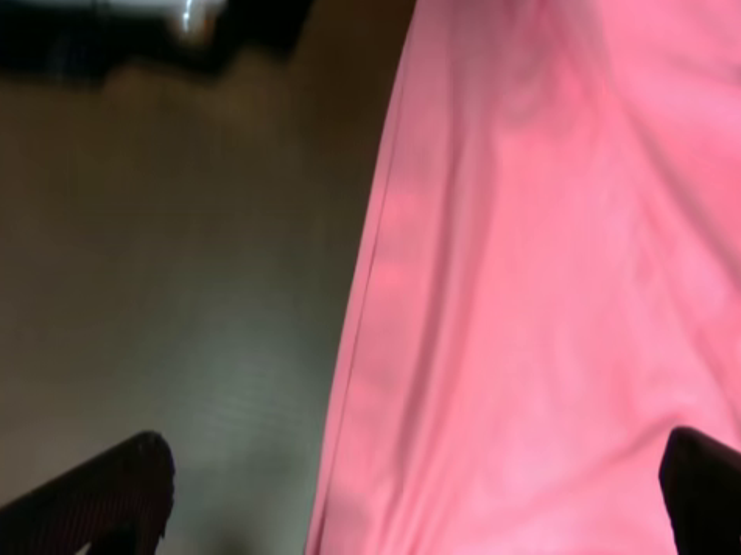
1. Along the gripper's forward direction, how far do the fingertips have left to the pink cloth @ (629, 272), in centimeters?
20.9 centimeters more.
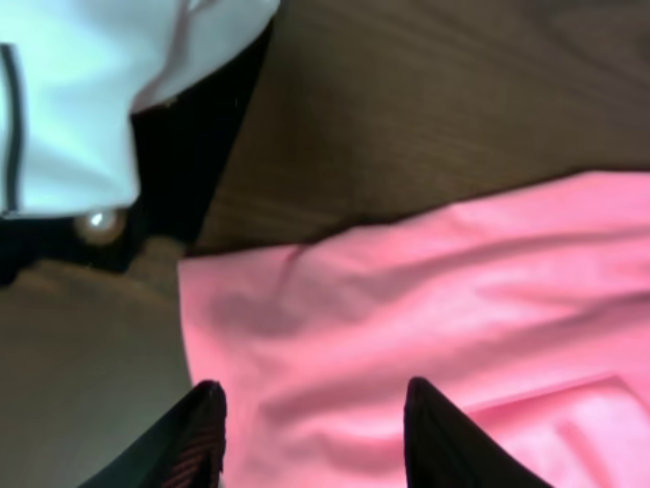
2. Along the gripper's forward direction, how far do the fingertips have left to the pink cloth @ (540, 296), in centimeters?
16.3 centimeters more.
